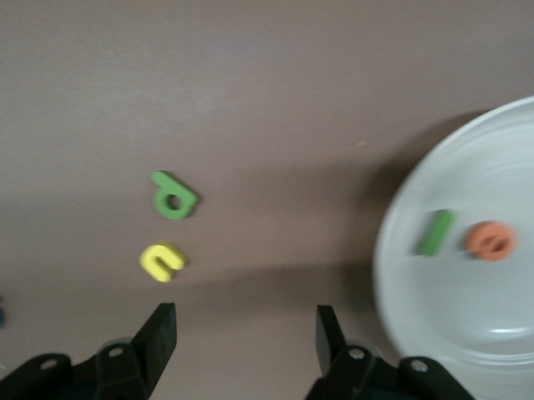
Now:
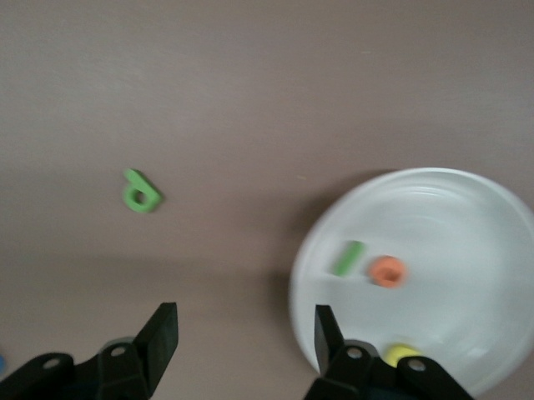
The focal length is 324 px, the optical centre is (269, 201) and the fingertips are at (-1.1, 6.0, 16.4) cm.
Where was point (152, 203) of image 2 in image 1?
[189, 206]
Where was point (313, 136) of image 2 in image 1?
[368, 89]
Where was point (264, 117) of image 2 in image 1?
[304, 77]
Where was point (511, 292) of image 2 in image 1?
out of view
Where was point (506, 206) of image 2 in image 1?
out of view
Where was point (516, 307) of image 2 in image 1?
out of view
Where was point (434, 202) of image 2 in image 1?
out of view
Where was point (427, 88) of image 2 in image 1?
out of view
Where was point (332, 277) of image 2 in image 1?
[418, 258]
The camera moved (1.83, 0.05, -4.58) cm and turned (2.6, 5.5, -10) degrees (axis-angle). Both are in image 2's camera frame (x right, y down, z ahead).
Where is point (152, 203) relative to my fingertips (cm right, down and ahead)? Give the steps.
In image 1: (189, 206)
Lens distortion: small
Without the rotation = (189, 206) rotated by (-2.6, -5.5, 10) degrees = (154, 204)
Shift in x = 154 − 152 = 2 px, too small to triangulate
Estimated depth ≈ 25.2 cm
Right of the camera = (x − centre x) × depth / focal length = (152 − 269) × 25.2 / 324 = -9.1 cm
Down from the camera = (y − centre y) × depth / focal length = (203 − 201) × 25.2 / 324 = 0.2 cm
From the fingertips = (right, down, depth) − fingertips = (-9.1, 0.2, 25.2) − (-1.1, 6.0, 16.4) = (-8.0, -5.8, 8.8) cm
Between the fingers? no
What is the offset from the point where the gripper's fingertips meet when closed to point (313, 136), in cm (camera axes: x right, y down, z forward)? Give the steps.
In image 1: (368, 89)
Lens distortion: small
Without the rotation = (368, 89) rotated by (-2.6, -5.5, 10) degrees = (350, 123)
Shift in x = 350 − 313 = 37 px
Pixels from centre = 350 − 269 = 81 px
Depth = (focal length × move right − pixels from centre × move ahead) / shift = (324 × 1.83 − 81 × (-4.58)) / 37 = (592.92 − (-370.98)) / 37 = 963.9 / 37 = 26.1 cm
Right of the camera = (x − centre x) × depth / focal length = (313 − 269) × 26.1 / 324 = 3.5 cm
Down from the camera = (y − centre y) × depth / focal length = (136 − 201) × 26.1 / 324 = -5.2 cm
From the fingertips = (right, down, depth) − fingertips = (3.5, -5.2, 26.1) − (-1.1, 6.0, 16.4) = (4.6, -11.2, 9.7) cm
Between the fingers? no
